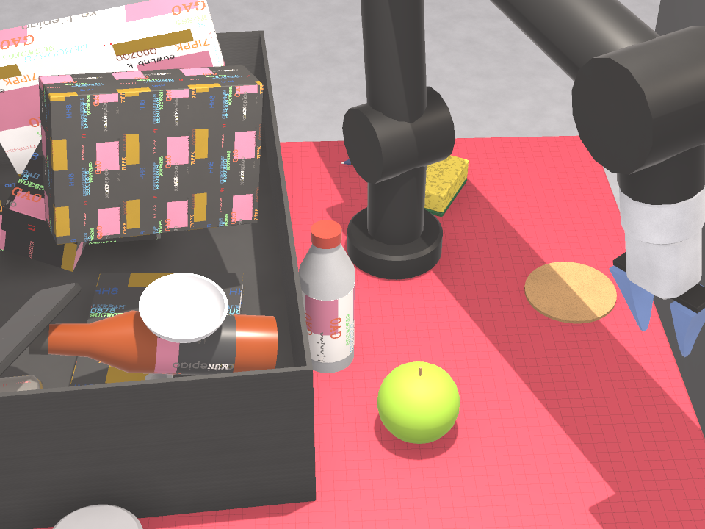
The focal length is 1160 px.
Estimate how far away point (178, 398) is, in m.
0.971
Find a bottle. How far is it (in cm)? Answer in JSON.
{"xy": [328, 298], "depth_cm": 114.3}
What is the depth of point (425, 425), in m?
1.089
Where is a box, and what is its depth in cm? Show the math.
Location: (150, 151)
Edges: (42, 160), (259, 148)
Apparent size = sqrt((259 - 42)^2 + (160 - 148)^2) = 217 px
True size ≈ 21.0 cm
Distance from the camera = focal length * true size / apparent size = 1160 * 21.0 / 217 = 112.3 cm
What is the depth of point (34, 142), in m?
1.288
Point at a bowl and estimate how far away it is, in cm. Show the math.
Location: (183, 307)
Edges: (139, 307), (227, 307)
Apparent size = 227 - 139 = 88 px
True size ≈ 8.2 cm
Distance from the camera = focal length * true size / apparent size = 1160 * 8.2 / 88 = 108.1 cm
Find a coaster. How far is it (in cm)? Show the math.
Location: (570, 292)
Edges: (525, 285), (615, 300)
Apparent size = sqrt((615 - 525)^2 + (300 - 285)^2) = 91 px
True size ≈ 10.1 cm
Distance from the camera = focal length * true size / apparent size = 1160 * 10.1 / 91 = 128.7 cm
